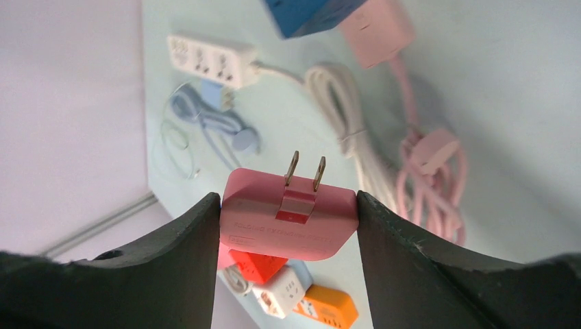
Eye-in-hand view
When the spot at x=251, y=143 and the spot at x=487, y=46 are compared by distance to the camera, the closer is the spot at x=487, y=46.
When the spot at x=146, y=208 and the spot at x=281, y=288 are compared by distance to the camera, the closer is the spot at x=281, y=288.
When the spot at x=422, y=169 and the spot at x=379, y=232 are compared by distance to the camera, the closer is the spot at x=379, y=232.
